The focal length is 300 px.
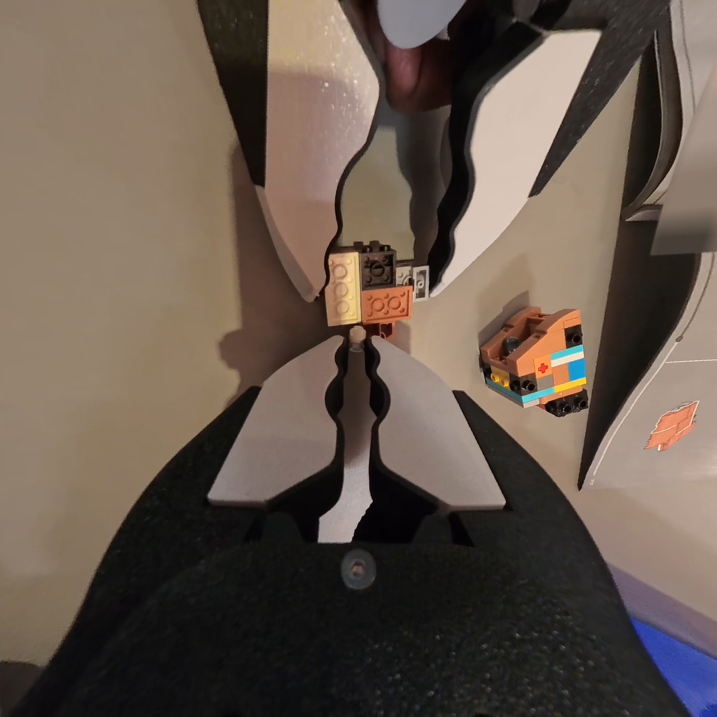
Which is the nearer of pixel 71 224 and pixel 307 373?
pixel 307 373

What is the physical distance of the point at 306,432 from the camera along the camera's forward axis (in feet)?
0.26

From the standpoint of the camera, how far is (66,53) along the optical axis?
0.12 m

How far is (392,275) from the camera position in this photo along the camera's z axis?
134 mm

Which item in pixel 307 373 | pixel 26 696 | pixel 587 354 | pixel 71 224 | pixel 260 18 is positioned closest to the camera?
pixel 26 696

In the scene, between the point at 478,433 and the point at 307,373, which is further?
the point at 307,373

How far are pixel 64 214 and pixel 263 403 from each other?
0.13m

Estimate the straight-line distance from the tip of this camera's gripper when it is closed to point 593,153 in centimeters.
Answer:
15.2

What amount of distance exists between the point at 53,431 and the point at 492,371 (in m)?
0.22

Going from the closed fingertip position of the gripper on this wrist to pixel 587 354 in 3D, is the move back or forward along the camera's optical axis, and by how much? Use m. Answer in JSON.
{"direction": "forward", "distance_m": 0.031}

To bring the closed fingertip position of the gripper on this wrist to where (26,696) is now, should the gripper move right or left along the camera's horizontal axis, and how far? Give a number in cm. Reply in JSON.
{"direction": "left", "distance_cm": 4.4}

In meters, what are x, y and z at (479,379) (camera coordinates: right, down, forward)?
(0.069, 0.012, 0.171)

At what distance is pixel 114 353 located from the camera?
0.15 meters

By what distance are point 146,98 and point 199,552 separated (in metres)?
0.17

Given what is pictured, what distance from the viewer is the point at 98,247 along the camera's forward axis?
5.33 inches

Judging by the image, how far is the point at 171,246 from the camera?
0.14 metres

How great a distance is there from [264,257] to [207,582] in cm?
13.0

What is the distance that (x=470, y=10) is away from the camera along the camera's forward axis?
0.09 m

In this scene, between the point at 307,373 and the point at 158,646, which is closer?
the point at 158,646

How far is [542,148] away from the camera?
91 mm

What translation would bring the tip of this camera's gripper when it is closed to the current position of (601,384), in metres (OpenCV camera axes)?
(0.146, 0.024, 0.036)

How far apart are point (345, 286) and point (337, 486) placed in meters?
0.08

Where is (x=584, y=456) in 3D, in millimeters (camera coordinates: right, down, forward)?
(143, 62, 190)

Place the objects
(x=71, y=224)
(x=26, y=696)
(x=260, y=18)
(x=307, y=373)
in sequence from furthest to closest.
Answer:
1. (x=71, y=224)
2. (x=307, y=373)
3. (x=260, y=18)
4. (x=26, y=696)

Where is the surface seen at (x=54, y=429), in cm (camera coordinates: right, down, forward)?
(-15.1, 3.5, 14.9)

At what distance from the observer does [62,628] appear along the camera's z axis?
17.2cm

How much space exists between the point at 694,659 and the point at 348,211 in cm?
39.6
